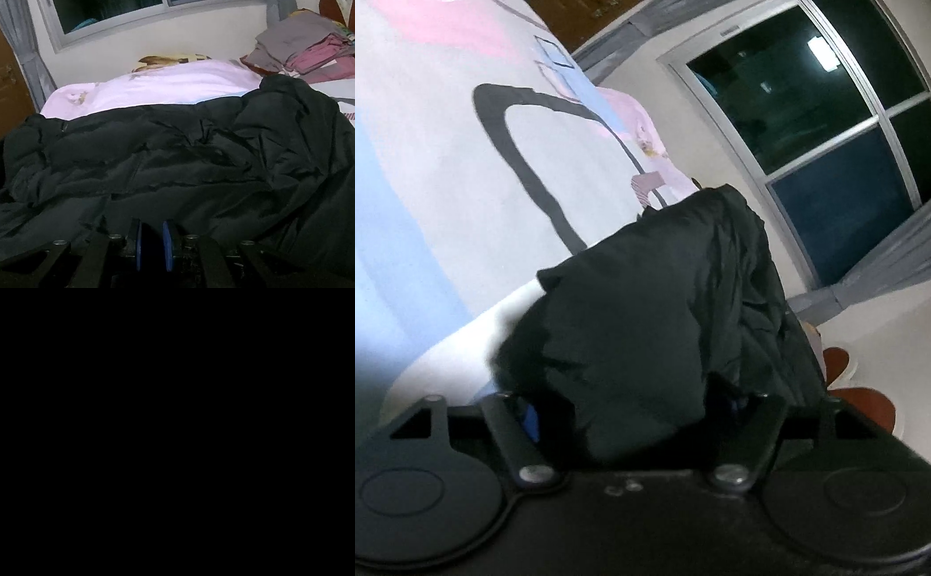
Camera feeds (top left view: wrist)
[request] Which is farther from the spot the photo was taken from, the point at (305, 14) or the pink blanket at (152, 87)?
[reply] point at (305, 14)
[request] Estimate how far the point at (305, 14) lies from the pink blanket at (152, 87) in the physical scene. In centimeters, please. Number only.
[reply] 129
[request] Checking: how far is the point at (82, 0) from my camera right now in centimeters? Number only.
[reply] 151
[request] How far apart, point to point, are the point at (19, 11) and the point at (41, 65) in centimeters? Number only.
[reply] 46
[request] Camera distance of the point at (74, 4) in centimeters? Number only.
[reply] 151
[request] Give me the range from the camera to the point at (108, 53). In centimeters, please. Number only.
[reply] 167
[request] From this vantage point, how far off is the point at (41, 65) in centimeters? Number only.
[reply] 158
